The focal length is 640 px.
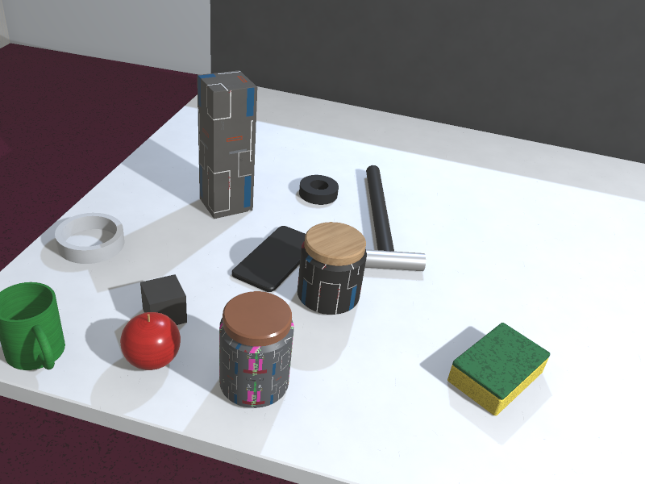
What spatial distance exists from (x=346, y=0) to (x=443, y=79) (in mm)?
258

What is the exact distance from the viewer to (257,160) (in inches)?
46.45

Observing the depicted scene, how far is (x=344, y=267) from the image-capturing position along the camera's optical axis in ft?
2.662

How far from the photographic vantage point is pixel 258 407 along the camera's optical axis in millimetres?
716

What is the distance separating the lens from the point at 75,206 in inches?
39.55

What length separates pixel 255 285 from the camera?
0.887 m

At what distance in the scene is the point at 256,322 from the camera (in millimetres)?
673

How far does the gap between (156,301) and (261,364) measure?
0.186m

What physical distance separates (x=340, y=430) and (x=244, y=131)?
46.5 centimetres

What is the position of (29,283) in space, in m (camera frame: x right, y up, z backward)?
(-0.341, -0.048, -0.741)

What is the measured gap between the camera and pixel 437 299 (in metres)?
0.907

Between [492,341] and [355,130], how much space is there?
0.648 metres

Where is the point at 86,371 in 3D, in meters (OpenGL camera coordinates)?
(-0.275, -0.151, -0.742)

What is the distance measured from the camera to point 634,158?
132.3 centimetres

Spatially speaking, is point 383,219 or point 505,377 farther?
point 383,219

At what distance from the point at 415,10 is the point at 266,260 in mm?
653

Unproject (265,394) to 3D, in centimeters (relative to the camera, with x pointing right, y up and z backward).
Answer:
(-6.3, -17.0, -70.7)

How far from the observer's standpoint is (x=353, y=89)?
1.397 meters

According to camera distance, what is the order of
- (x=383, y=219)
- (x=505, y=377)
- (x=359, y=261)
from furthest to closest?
(x=383, y=219)
(x=359, y=261)
(x=505, y=377)

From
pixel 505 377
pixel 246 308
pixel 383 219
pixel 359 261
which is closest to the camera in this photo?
pixel 246 308

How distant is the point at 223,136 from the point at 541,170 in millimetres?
659

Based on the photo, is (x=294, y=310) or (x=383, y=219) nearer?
(x=294, y=310)

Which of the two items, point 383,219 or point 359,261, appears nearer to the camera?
point 359,261
